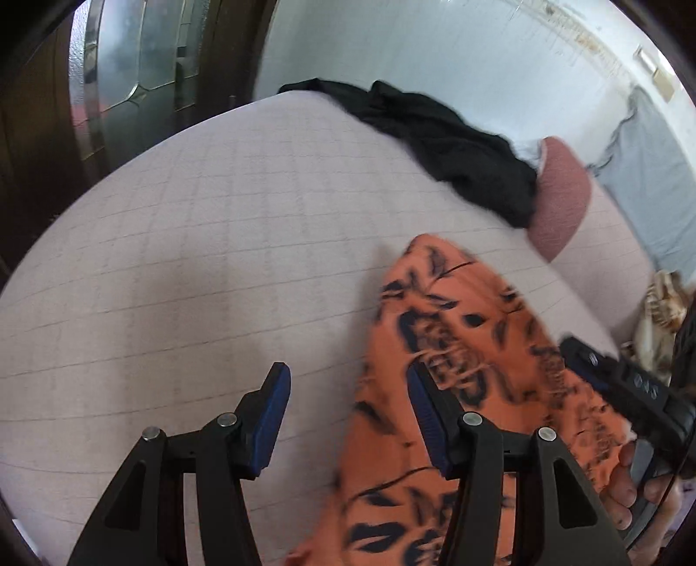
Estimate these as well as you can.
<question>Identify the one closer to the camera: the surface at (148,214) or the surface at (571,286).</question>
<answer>surface at (148,214)</answer>
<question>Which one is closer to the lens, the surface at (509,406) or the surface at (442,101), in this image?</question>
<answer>surface at (509,406)</answer>
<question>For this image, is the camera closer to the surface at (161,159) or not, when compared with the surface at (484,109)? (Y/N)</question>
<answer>Y</answer>
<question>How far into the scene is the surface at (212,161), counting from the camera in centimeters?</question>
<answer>22.9</answer>
